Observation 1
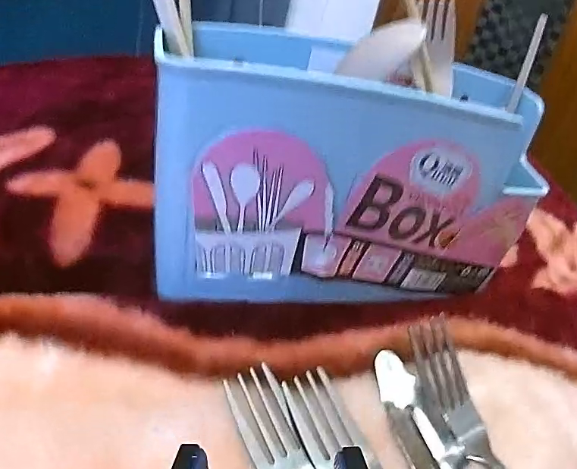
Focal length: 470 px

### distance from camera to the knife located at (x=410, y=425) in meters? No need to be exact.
About 0.17 m

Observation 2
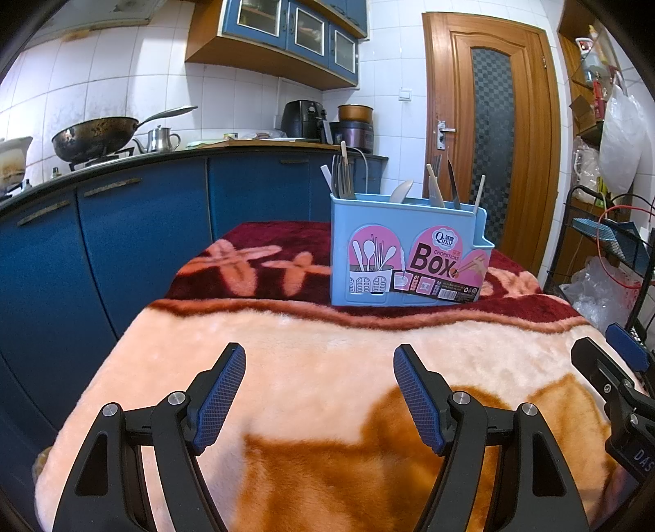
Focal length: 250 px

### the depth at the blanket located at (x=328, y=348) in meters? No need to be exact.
About 0.20 m

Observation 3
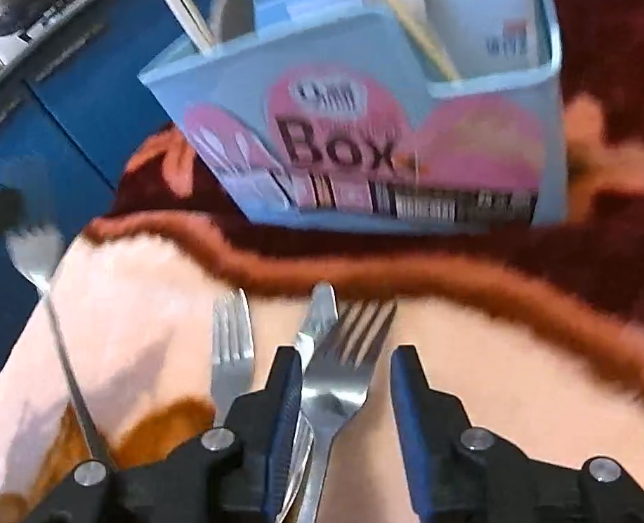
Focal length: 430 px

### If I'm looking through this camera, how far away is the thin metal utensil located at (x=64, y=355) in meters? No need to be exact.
About 0.26 m

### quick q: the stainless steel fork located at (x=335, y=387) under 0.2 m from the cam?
Yes

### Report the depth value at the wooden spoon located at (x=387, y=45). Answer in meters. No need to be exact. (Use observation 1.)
About 0.16 m

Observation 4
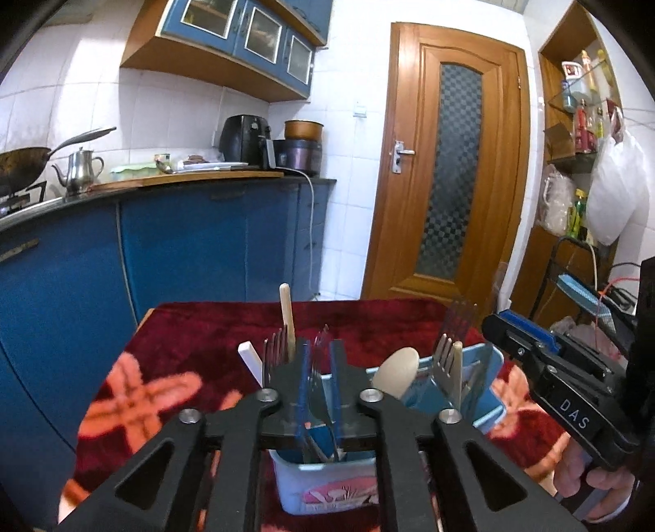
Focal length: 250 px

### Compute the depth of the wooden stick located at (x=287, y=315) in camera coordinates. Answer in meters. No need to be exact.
About 0.13 m

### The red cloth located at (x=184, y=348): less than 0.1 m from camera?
No

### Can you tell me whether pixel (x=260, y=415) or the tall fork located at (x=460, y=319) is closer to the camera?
Pixel (x=260, y=415)

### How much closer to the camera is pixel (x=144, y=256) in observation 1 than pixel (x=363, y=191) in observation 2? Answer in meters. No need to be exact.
1.15 m

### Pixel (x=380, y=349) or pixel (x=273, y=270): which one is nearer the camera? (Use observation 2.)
Pixel (x=380, y=349)

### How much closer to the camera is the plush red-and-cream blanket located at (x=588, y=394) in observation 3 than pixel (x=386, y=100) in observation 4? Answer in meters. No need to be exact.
1.02 m

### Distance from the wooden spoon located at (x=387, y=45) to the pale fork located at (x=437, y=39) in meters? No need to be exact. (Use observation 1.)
About 0.07 m

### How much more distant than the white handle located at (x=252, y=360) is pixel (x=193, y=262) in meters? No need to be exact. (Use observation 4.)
About 0.55 m

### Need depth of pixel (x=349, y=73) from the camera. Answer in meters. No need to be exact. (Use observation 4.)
About 1.16 m

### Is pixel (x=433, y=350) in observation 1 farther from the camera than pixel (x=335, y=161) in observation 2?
No

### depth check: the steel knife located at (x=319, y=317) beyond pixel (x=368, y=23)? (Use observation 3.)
Yes

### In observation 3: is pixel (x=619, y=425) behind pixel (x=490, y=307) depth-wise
No

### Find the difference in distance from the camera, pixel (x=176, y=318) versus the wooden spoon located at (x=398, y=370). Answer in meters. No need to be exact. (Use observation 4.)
About 0.20 m

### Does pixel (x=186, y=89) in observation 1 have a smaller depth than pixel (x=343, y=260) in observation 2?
Yes

